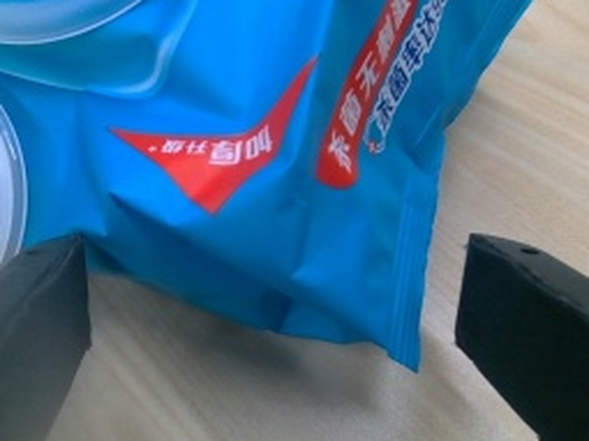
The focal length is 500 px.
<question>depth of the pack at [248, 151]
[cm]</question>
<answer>8.5 centimeters from the camera.</answer>
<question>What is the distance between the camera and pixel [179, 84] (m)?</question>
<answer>Roughly 0.094 meters.</answer>
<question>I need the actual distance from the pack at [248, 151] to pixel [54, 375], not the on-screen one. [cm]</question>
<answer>Estimated: 4.7 centimeters.</answer>
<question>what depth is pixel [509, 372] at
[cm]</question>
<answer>About 8.4 centimeters from the camera.</answer>
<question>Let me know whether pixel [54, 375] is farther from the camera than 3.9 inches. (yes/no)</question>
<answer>no</answer>
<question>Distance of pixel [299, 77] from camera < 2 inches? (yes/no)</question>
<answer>no</answer>
